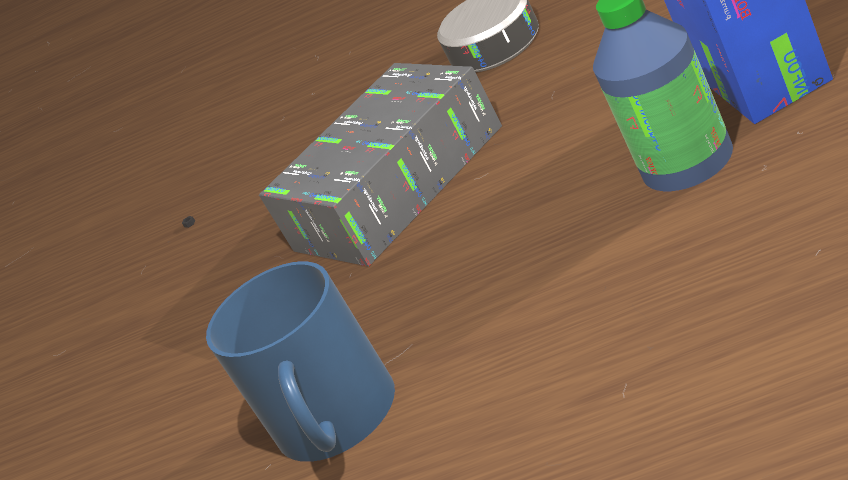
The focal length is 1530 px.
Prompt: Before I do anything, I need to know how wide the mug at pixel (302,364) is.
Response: ~8.5 cm.

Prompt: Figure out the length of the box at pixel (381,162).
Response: ~20.0 cm.

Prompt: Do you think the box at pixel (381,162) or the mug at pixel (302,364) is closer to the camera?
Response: The mug.

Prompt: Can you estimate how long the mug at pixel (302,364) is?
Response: ~13.0 cm.

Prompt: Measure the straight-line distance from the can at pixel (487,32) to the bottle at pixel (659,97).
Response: ~31.4 cm.

